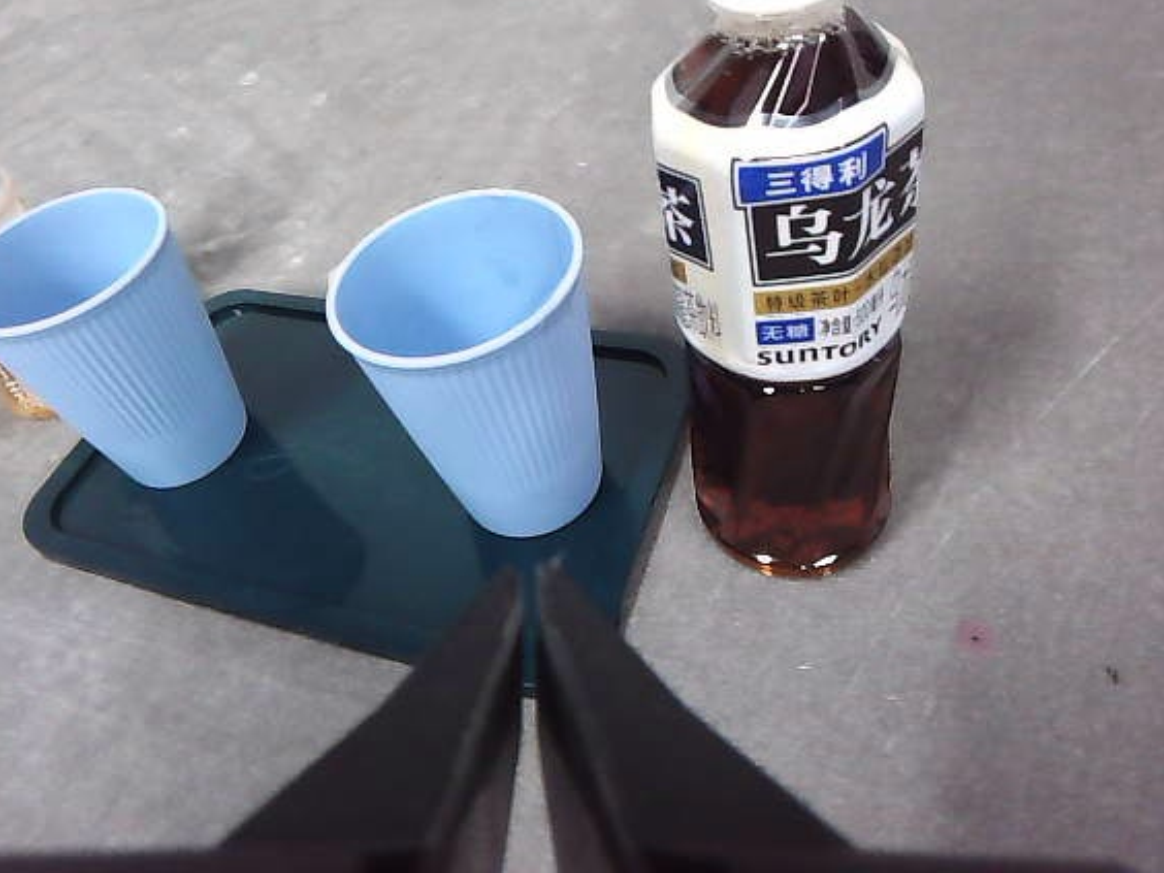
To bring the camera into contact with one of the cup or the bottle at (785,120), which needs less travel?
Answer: the bottle
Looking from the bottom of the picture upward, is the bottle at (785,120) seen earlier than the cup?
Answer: no
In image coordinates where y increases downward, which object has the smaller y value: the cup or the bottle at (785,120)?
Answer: the bottle
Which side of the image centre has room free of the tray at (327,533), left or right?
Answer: right
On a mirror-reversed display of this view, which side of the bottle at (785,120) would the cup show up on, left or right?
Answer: right
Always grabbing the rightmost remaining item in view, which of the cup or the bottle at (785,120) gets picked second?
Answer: the cup
